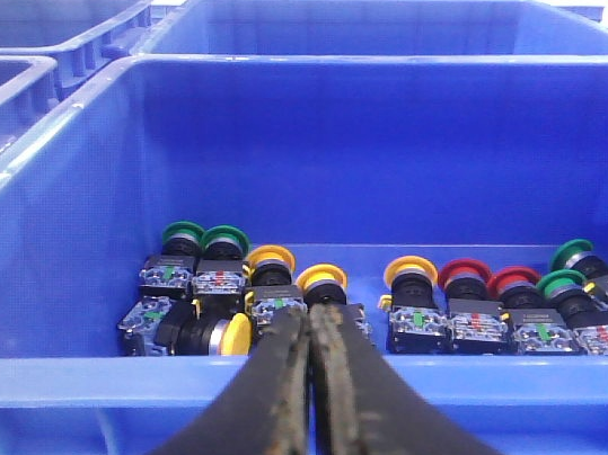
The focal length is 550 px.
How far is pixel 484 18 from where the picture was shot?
0.691m

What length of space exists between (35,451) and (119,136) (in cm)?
24.1

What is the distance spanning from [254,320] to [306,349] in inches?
9.82

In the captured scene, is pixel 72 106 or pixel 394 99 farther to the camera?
pixel 394 99

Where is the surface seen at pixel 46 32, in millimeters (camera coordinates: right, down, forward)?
(-308, -234, 665)

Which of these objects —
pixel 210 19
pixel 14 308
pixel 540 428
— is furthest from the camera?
pixel 210 19

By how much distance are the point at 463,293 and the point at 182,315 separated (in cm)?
19.0

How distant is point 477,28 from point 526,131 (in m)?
0.325

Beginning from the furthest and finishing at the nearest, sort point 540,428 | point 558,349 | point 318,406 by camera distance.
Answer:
point 558,349
point 540,428
point 318,406

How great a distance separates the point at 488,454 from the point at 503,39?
2.383 ft

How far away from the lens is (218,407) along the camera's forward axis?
0.269ft

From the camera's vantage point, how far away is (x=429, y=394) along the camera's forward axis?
14.5 cm

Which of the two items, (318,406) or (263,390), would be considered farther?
(318,406)

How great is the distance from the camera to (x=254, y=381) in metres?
0.092

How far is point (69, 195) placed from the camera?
0.281 meters

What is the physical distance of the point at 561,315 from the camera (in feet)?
1.210

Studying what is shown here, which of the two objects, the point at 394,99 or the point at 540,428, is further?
the point at 394,99

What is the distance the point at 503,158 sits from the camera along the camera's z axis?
0.440 m

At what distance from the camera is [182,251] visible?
41.1 cm

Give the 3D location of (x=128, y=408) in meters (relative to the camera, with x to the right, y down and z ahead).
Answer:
(-0.045, 0.046, 0.144)

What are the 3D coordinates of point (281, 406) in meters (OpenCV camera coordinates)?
(-0.003, 0.026, 0.082)

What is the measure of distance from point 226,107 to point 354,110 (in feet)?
0.316

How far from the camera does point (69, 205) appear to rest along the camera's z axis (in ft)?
0.921
